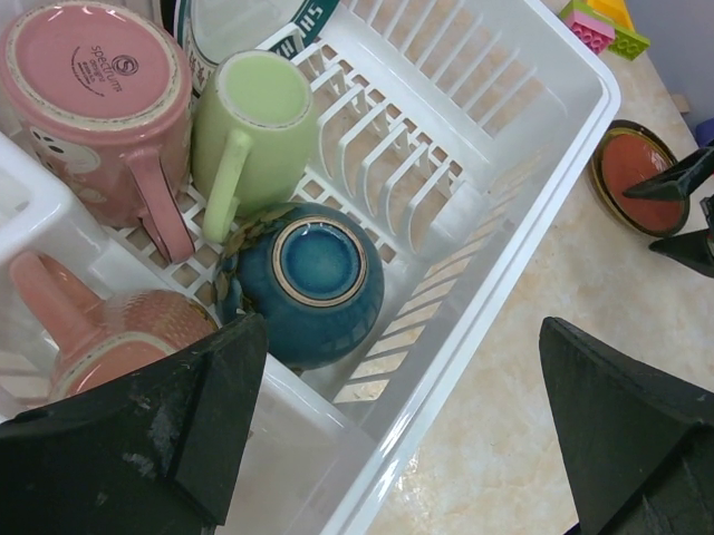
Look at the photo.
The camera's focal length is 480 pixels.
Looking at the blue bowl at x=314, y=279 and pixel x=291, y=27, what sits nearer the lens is the blue bowl at x=314, y=279.
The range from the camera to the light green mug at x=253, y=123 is 28.3 cm.
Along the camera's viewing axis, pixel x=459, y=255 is 34.1 cm out.
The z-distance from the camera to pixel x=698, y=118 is 66.7 cm.
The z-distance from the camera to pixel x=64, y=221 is 25.1 cm.
